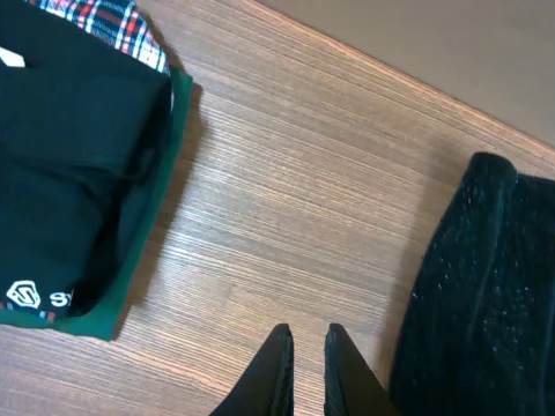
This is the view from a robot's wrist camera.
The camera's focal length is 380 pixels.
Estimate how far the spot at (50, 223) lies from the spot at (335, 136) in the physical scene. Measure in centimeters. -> 26.5
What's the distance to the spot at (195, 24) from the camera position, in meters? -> 0.394
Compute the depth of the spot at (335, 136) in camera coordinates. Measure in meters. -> 0.395
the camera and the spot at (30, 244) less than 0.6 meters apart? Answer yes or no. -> Yes
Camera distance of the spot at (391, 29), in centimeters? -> 35.3
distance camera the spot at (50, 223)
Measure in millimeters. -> 269
